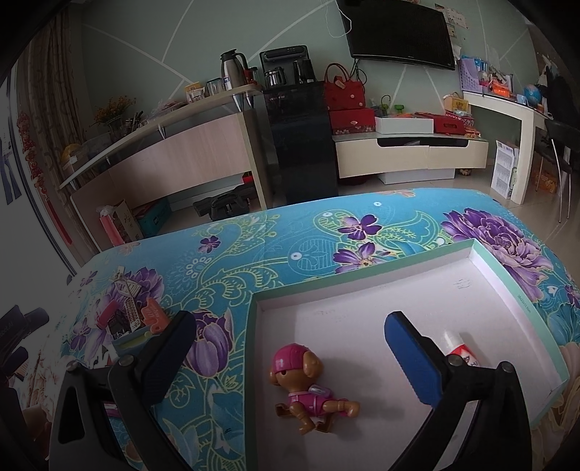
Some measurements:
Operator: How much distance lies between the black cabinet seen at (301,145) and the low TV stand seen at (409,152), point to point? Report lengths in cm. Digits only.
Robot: 70.3
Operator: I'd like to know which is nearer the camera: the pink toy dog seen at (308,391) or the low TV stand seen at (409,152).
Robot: pink toy dog
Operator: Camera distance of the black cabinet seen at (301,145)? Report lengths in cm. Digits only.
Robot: 113.3
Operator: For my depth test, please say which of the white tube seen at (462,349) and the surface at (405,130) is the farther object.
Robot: surface at (405,130)
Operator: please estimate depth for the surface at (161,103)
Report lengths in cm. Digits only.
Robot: 113.5
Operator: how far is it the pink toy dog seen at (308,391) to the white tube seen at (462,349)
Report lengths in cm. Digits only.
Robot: 13.7
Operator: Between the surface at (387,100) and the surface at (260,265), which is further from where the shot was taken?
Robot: surface at (387,100)
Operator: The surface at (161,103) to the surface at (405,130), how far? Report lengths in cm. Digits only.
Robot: 168.7
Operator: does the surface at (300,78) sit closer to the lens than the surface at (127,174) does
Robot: yes
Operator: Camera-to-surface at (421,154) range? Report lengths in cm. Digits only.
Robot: 116.9
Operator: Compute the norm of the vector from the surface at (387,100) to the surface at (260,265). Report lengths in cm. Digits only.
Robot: 166.1
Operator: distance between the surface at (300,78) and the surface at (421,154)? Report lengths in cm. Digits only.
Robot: 89.3
